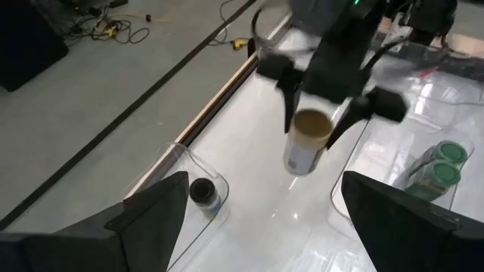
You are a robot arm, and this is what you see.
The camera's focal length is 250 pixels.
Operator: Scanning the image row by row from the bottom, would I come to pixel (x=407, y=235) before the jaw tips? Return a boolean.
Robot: True.
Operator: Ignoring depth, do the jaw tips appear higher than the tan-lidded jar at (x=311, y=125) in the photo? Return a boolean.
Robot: False.
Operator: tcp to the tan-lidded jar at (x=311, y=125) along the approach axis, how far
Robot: 22.2 centimeters more.
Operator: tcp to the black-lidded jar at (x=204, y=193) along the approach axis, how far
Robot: 25.3 centimeters more.
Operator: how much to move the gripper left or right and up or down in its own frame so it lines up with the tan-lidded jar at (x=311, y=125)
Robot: The in-plane displacement from the gripper axis to the tan-lidded jar at (x=311, y=125) amounts to 8.1 centimeters right and 4.1 centimeters down.
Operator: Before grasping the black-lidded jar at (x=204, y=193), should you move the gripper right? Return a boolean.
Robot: False
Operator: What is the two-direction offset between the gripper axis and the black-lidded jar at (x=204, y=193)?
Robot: The gripper should go 7.7 centimeters left and 16.9 centimeters down.
